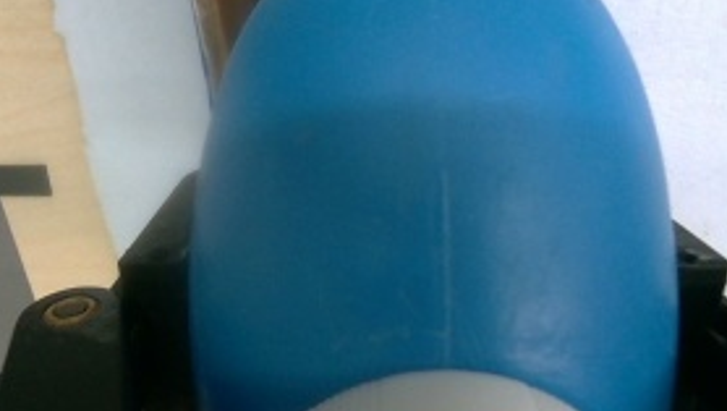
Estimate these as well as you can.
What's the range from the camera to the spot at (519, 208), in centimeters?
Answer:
It's 6.5 centimeters away.
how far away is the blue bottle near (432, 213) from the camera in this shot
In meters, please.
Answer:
Somewhere near 0.064 meters.
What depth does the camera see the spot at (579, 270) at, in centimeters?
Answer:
About 6.6 centimeters.
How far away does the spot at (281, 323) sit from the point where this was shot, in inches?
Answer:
Estimated at 2.6 inches.
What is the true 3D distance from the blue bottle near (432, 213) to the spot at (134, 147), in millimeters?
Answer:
Approximately 306 millimeters.
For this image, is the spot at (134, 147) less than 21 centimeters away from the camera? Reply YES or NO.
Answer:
NO
